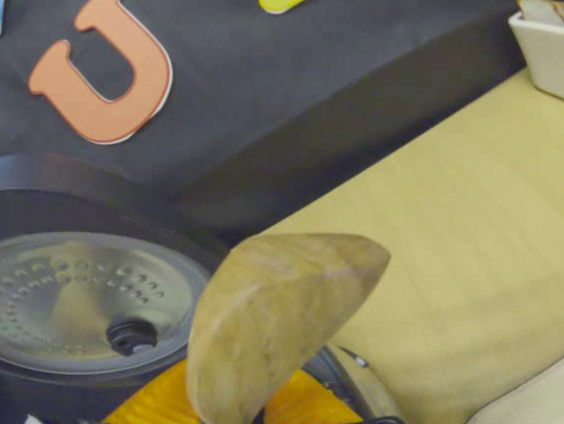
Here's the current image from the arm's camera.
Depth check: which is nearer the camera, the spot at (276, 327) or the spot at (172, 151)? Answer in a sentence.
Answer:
Between the spot at (276, 327) and the spot at (172, 151), the one more in the foreground is the spot at (276, 327).
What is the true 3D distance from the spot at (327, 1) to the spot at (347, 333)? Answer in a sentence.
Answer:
The distance from the spot at (327, 1) to the spot at (347, 333) is 559mm.
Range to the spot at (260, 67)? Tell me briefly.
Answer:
The camera is separated from the spot at (260, 67) by 497mm.
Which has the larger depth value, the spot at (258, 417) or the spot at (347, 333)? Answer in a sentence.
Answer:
Comparing how far the spot at (258, 417) and the spot at (347, 333) are from the camera, the farther is the spot at (347, 333).
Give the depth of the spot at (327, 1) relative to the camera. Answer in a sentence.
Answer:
The spot at (327, 1) has a depth from the camera of 412mm.
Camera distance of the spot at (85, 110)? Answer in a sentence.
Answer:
Along the camera's viewing axis, the spot at (85, 110) is 541mm out.
